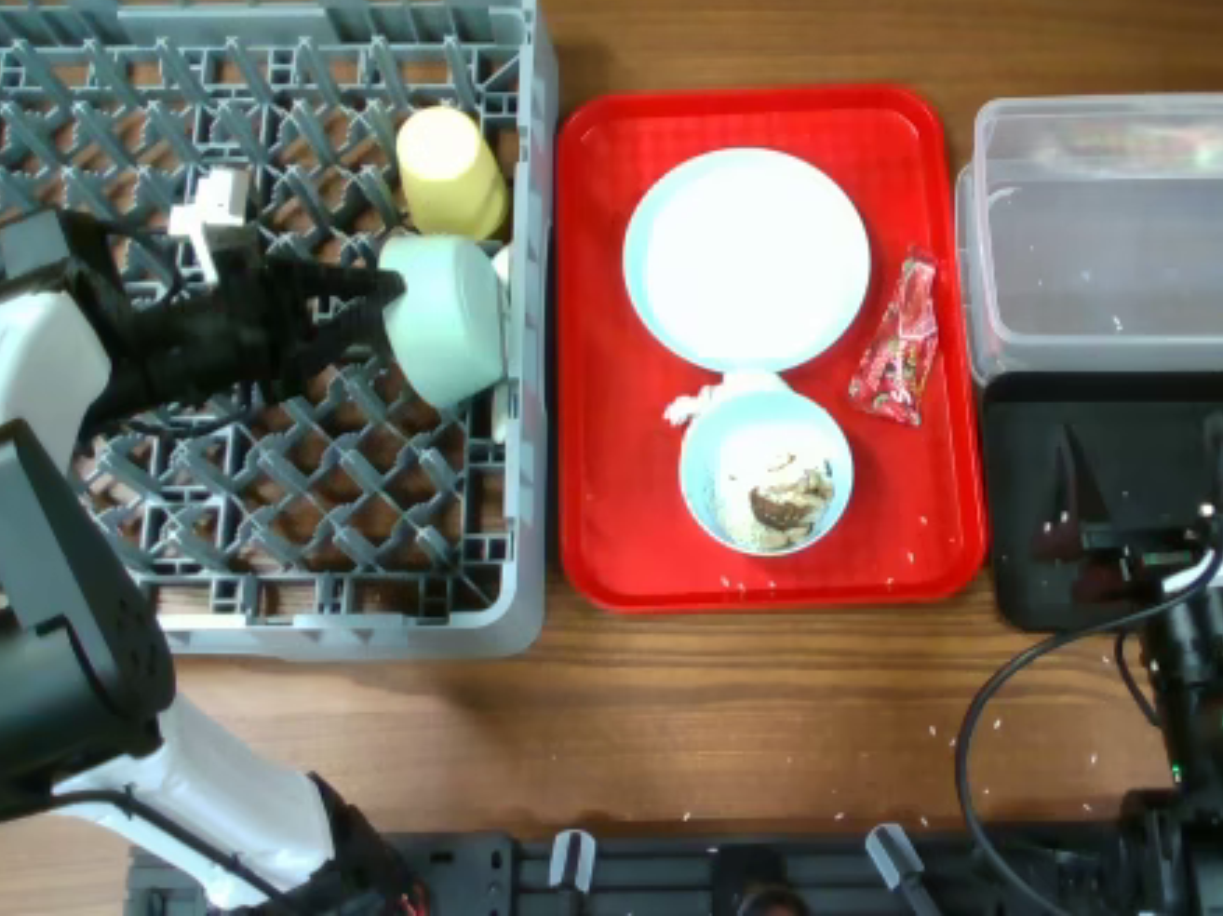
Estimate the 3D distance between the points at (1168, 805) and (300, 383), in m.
0.552
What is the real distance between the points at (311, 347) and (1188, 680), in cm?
52.5
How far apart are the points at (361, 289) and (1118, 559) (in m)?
0.475
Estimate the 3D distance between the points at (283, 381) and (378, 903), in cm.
31.3
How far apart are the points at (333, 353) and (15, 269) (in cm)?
17.9
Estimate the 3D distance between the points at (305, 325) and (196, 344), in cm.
6.3
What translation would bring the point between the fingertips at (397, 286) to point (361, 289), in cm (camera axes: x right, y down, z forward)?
-2.1, 0.2, -0.5
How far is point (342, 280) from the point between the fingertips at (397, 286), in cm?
3.5
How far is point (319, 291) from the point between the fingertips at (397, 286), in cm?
4.8
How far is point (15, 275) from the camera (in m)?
0.711
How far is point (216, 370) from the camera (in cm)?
74.1
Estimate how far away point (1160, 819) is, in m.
0.660
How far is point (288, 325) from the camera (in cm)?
75.2
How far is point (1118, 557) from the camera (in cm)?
67.8
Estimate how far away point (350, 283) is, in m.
0.785
